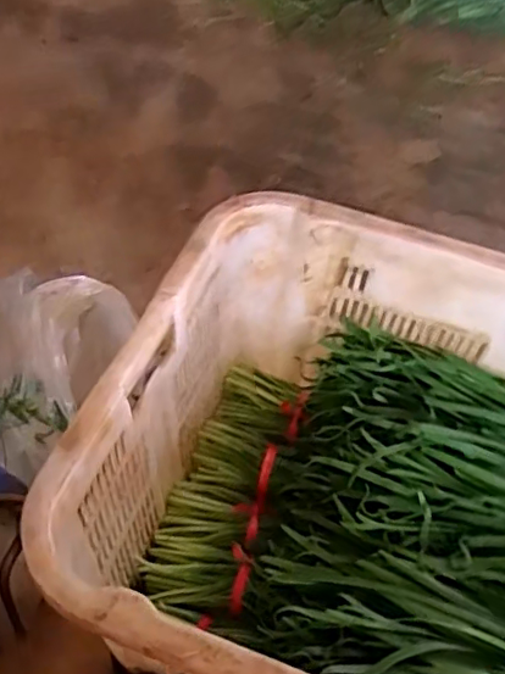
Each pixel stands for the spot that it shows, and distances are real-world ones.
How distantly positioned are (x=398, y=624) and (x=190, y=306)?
13.82 inches

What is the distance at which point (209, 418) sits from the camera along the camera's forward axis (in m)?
0.855

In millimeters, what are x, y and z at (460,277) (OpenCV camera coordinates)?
(205, -55, 707)

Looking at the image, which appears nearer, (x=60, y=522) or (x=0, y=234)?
(x=60, y=522)

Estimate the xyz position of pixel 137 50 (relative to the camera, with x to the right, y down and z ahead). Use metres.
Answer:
(-0.286, -0.684, 1.739)

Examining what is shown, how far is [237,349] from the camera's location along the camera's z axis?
0.858 meters

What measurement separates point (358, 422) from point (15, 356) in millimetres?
413

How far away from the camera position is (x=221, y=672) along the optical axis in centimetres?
41.6

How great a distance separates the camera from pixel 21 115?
1524 mm

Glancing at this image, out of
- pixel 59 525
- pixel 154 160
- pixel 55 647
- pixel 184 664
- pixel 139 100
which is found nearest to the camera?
pixel 184 664

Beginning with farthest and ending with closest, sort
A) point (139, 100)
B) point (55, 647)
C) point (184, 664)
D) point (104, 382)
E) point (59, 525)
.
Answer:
point (139, 100) → point (55, 647) → point (104, 382) → point (59, 525) → point (184, 664)

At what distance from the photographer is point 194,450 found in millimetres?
835

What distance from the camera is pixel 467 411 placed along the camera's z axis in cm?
71.5

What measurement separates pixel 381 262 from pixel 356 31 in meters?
1.108

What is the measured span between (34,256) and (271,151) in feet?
1.734

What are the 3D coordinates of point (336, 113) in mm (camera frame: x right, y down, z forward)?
(164, -444, 1472)

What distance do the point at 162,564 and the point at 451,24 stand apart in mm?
1409

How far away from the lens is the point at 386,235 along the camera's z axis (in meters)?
0.705

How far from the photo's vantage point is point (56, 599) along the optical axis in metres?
0.441

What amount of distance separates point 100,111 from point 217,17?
0.419 meters

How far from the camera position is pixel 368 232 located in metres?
0.712

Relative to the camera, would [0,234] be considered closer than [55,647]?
No
